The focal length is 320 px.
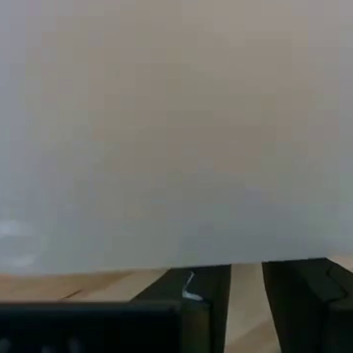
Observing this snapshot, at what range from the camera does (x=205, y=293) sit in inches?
2.38

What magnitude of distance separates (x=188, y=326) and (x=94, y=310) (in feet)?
0.036

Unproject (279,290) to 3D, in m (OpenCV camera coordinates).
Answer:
(0.027, 0.030, 0.079)

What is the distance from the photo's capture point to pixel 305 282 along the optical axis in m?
0.063

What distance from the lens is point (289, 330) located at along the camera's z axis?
73mm

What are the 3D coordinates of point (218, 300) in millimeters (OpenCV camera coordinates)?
(9, 26, 64)

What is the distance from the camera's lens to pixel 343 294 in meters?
0.056

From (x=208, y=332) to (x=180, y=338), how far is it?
0.020 meters

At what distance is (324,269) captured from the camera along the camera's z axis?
6.7cm

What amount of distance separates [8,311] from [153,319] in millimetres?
16

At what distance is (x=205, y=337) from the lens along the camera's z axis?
50mm

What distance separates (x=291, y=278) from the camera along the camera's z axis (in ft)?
0.230

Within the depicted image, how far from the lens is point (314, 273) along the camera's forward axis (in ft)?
0.214

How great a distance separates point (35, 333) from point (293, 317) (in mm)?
55

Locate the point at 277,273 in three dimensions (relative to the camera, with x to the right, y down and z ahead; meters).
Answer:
(0.026, 0.026, 0.081)

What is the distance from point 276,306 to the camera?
0.083m
